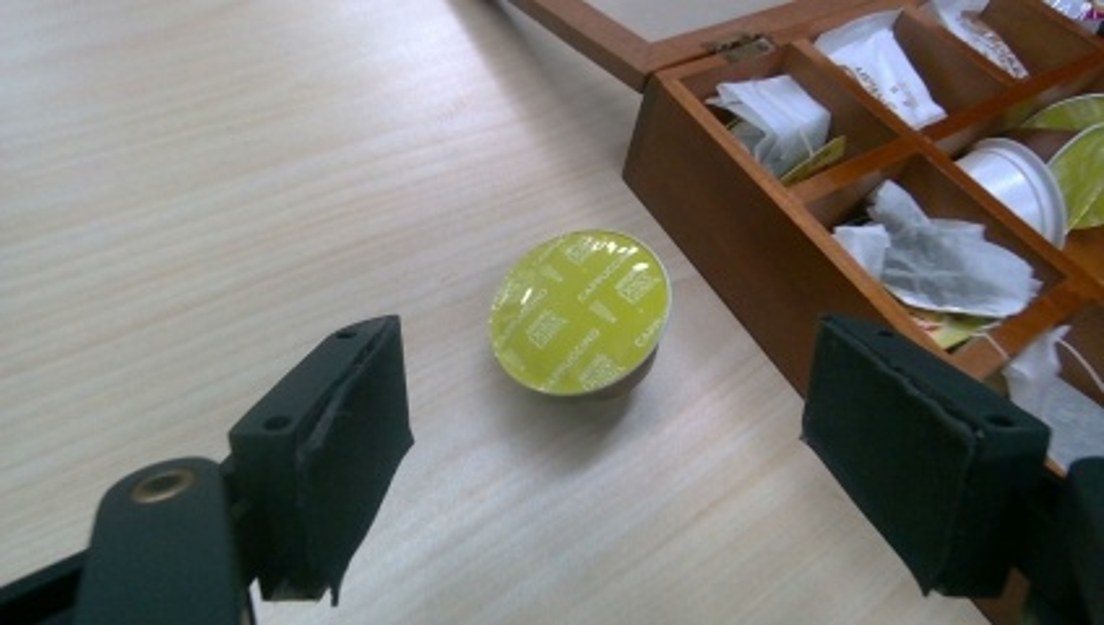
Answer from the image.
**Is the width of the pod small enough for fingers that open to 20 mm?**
no

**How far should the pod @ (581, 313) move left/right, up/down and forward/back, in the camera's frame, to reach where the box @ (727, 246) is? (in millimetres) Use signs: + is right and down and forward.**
[52, -23, 32]

